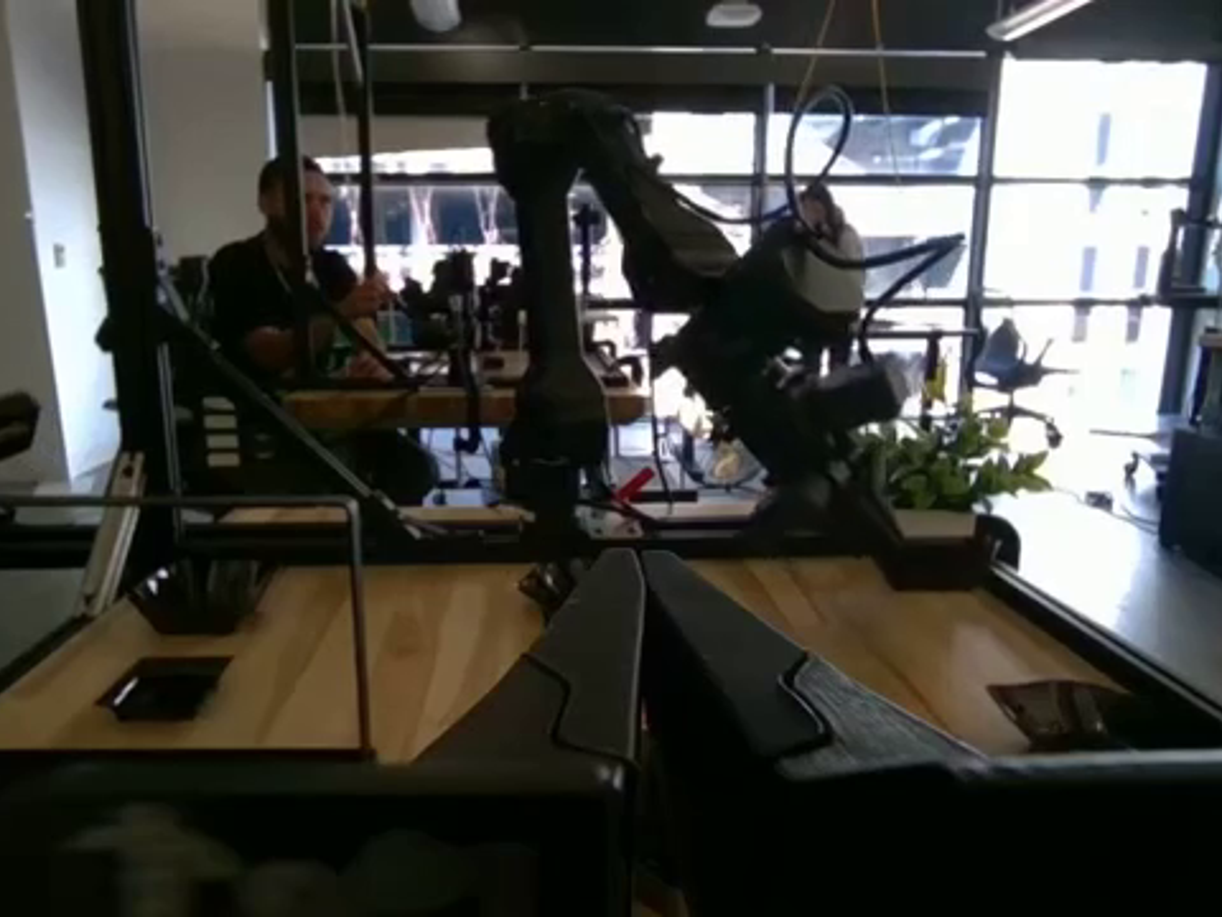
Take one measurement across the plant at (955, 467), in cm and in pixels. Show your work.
Physical size ≈ 7.9 cm
Edge pixels: (943, 420), (967, 511)
Apparent size = √((967 - 943)² + (511 - 420)²) = 94 px
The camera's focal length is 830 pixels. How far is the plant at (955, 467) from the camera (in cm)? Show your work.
Distance from the camera = focal length × physical size / apparent size = 830 × 7.9 / 94 = 69.8 cm
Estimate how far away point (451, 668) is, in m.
0.564
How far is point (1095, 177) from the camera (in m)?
4.335
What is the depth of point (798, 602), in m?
0.673
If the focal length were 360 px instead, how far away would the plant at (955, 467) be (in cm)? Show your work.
Distance from the camera = focal length × physical size / apparent size = 360 × 7.9 / 94 = 30.3 cm
